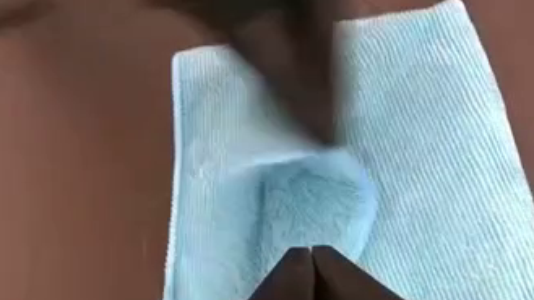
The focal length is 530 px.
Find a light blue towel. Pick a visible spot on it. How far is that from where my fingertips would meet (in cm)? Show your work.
Where the fingertips would meet: pixel (308, 268), depth ≈ 10.9 cm
Light blue towel: pixel (414, 200), depth ≈ 21.5 cm
Forward = object depth - fingertip depth = 21.5 - 10.9 = 10.6 cm
Right of the fingertips ≈ 5.4 cm
Down from the fingertips ≈ -1.0 cm
Total distance = √(forward² + right² + down²) = √(10.6² + 5.4² + (-1.0)²) = 11.9 cm
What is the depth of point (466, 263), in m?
0.202
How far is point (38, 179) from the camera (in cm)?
27.8
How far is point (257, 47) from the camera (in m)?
0.163
